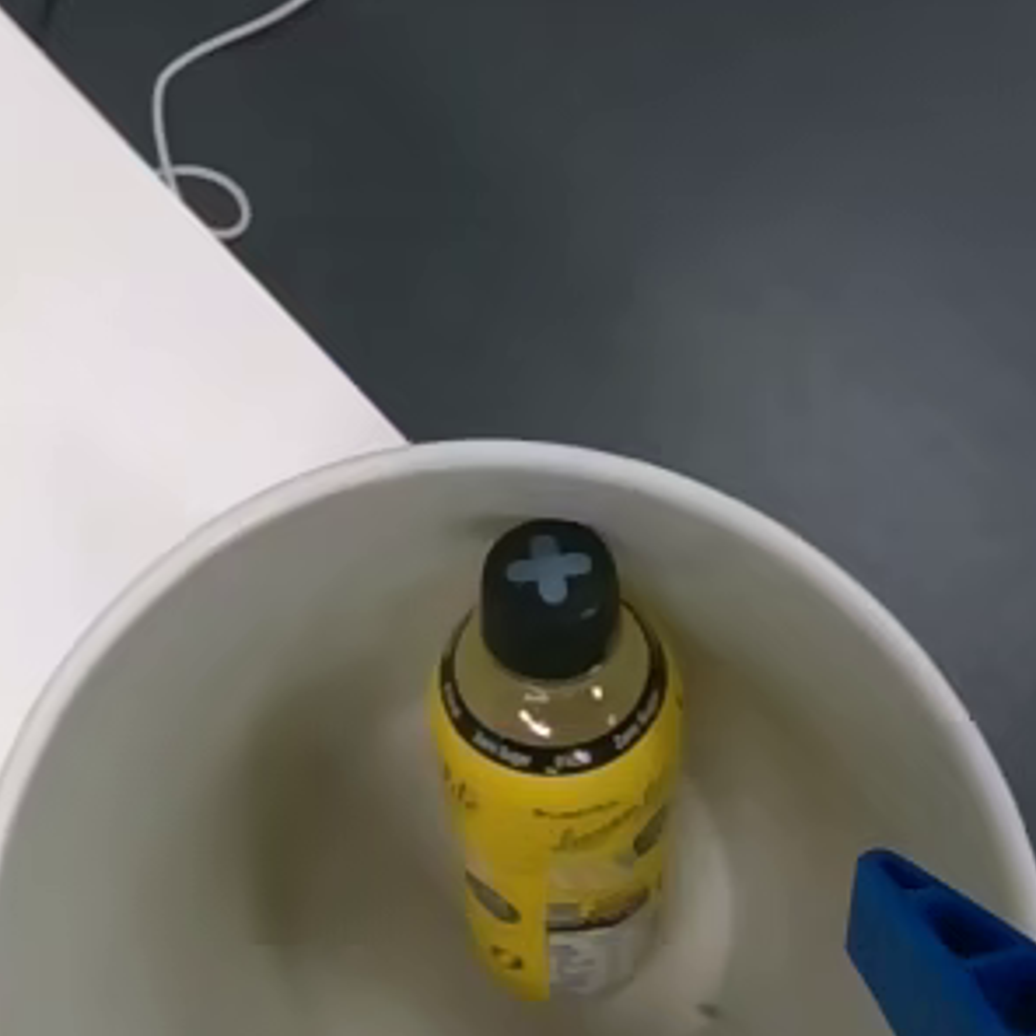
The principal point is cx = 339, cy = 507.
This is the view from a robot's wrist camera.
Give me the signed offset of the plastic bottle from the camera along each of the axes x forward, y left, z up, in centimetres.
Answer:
(30.9, -4.8, -4.9)
